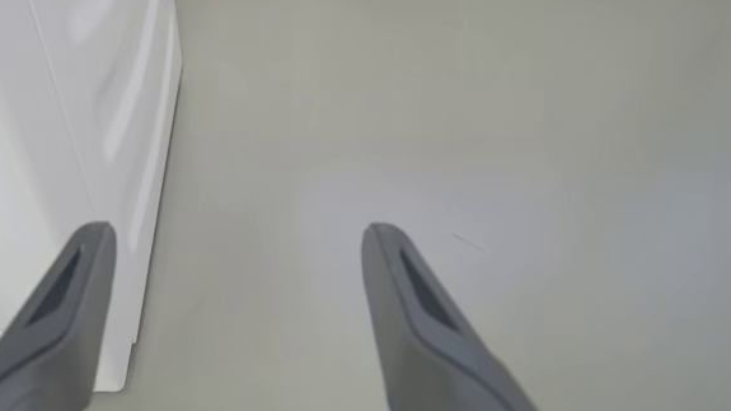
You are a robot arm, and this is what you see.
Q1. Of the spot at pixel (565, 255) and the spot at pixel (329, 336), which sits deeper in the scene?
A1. the spot at pixel (565, 255)

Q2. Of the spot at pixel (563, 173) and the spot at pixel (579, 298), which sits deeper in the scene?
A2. the spot at pixel (563, 173)

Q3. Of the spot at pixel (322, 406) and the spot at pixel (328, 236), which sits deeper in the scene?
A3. the spot at pixel (328, 236)

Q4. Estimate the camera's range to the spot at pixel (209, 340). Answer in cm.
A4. roughly 45.7 centimetres

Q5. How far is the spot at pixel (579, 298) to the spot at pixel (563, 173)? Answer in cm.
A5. roughly 13.3 centimetres

